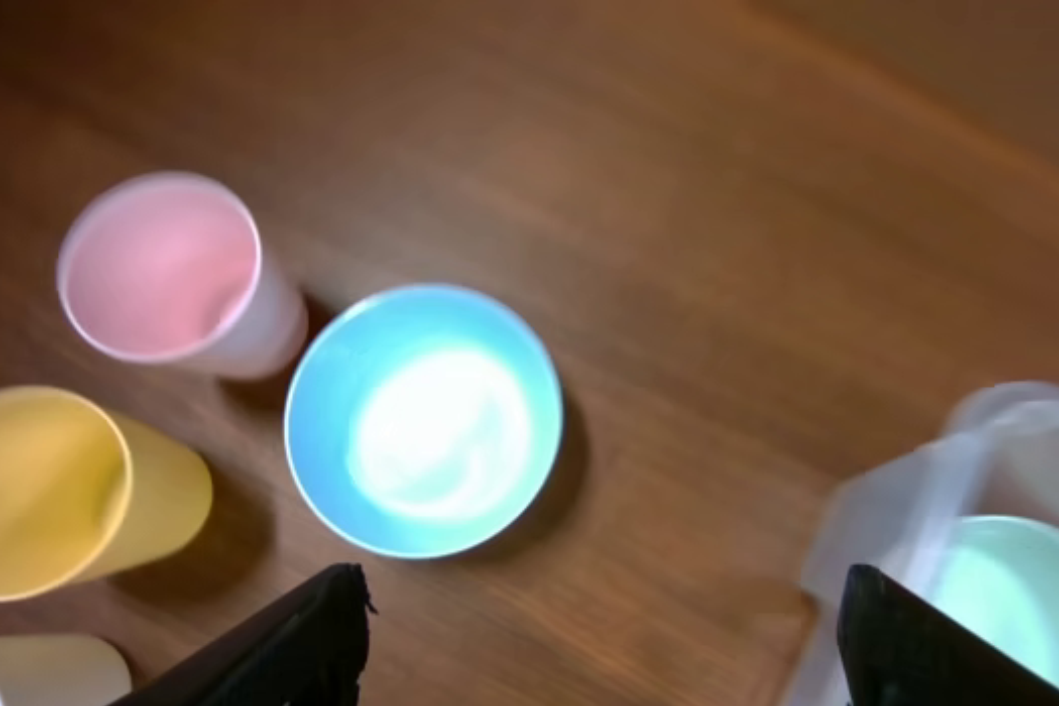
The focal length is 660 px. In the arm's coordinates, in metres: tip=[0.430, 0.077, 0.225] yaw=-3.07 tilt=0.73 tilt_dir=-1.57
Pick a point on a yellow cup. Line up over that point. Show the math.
Yellow cup: pixel (85, 487)
Spot straight below the gripper: (574, 559)
Error right in the picture ≈ -0.231 m
Error up in the picture ≈ 0.031 m
Picture right, in the arm's axes = (cos(yaw), sin(yaw)) = (cos(-3.07), sin(-3.07)) = (-0.997, -0.072)
Picture up, in the arm's axes = (-sin(yaw), cos(yaw)) = (0.072, -0.997)
Move = error right × picture right + error up × picture up = -0.231 × (-0.997, -0.072) + 0.031 × (0.072, -0.997) = (0.233, -0.014) m
Target = tip + move = (0.430, 0.077) + (0.233, -0.014) = (0.663, 0.063) m
Length of the move = √(0.233² + (-0.014)²) = 0.233 m
Already lined up (within 0.02 m)? 0.233 ≥ 0.02, so no
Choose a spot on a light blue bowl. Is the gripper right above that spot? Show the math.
Light blue bowl: pixel (426, 394)
Spot straight below the gripper: (574, 559)
Error right in the picture ≈ -0.077 m
Error up in the picture ≈ 0.081 m
Picture right, in the arm's axes = (cos(yaw), sin(yaw)) = (cos(-3.07), sin(-3.07)) = (-0.997, -0.072)
Picture up, in the arm's axes = (-sin(yaw), cos(yaw)) = (0.072, -0.997)
Move = error right × picture right + error up × picture up = -0.077 × (-0.997, -0.072) + 0.081 × (0.072, -0.997) = (0.083, -0.075) m
Target = tip + move = (0.430, 0.077) + (0.083, -0.075) = (0.513, 0.002) m
Length of the move = √(0.083² + (-0.075)²) = 0.112 m
Lined up (within 0.02 m)? 0.112 ≥ 0.02, so no
